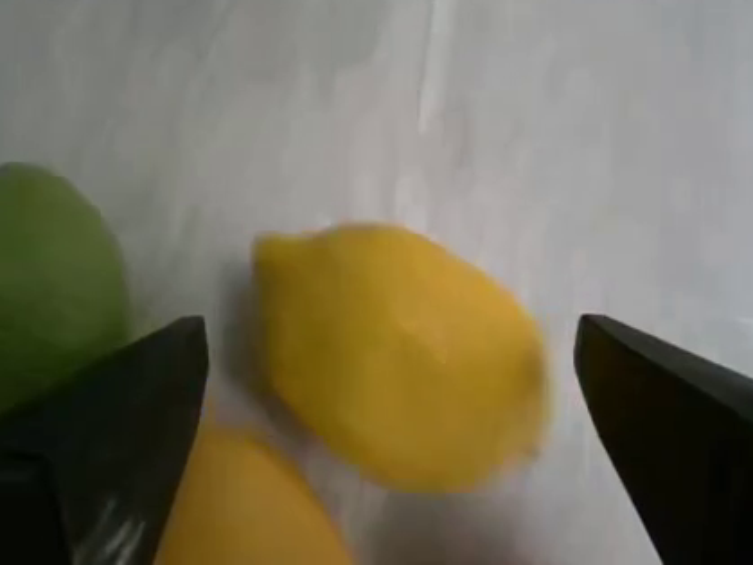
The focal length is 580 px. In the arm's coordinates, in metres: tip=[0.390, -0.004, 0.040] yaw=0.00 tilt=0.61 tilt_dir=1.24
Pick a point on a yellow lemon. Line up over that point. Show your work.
Yellow lemon: pixel (394, 358)
Spot straight below the gripper: (388, 342)
Offset right in the picture ~ 0.001 m
Offset up in the picture ~ -0.003 m
Picture right, in the arm's axes = (cos(yaw), sin(yaw)) = (cos(0.00), sin(0.00)) = (1.000, 0.000)
Picture up, in the arm's axes = (-sin(yaw), cos(yaw)) = (0.000, 1.000)
Move = offset right * picture right + offset up * picture up = 0.001 * (1.000, 0.000) + (-0.003) * (0.000, 1.000) = (0.001, -0.003) m
Goal = tip + move = (0.390, -0.004) + (0.001, -0.003) = (0.391, -0.007) m
Distance to move = sqrt(0.001**2 + (-0.003)**2) = 0.003 m
Lined up before moving (within 0.02 m)? 0.003 < 0.02, so yes
